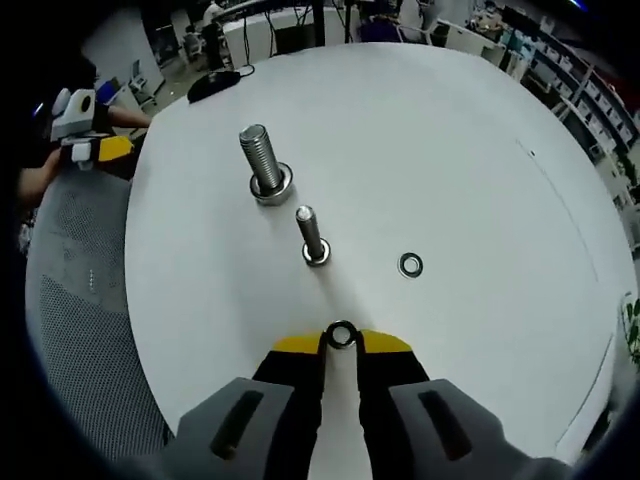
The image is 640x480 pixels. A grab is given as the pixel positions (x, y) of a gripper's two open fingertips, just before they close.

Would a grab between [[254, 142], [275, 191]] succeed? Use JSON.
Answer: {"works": true}

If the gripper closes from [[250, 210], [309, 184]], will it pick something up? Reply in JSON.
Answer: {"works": false, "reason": "misses"}

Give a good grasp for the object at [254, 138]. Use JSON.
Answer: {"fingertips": [[227, 176], [301, 150]]}

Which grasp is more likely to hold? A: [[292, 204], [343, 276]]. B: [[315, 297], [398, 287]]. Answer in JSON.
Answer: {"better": "A", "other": "misses"}

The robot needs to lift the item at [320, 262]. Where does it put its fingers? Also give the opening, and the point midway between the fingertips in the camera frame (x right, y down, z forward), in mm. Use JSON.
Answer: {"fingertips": [[274, 242], [350, 234]], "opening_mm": 45, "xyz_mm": [-12, 0, 123]}

